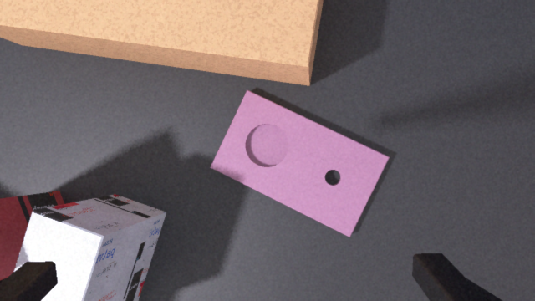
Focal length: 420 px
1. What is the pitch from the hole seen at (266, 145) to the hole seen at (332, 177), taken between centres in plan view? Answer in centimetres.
about 4.7 cm
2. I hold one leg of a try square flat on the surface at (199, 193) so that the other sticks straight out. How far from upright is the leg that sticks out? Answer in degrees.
about 0 deg
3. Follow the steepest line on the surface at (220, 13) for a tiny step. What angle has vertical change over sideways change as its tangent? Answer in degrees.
about 0 deg
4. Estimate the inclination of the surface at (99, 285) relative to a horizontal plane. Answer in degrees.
about 90 deg
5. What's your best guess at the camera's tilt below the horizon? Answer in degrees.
about 84 deg
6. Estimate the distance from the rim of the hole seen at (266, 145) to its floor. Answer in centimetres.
about 0.4 cm
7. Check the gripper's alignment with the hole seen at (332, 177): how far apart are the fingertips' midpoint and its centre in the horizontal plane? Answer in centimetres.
about 4.1 cm
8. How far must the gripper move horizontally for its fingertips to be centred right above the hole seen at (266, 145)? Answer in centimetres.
about 4.1 cm
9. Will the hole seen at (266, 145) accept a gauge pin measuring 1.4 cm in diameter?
yes
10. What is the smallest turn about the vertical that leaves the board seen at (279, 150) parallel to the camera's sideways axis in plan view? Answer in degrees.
about 26 deg
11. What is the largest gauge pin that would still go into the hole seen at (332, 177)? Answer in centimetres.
about 1.0 cm
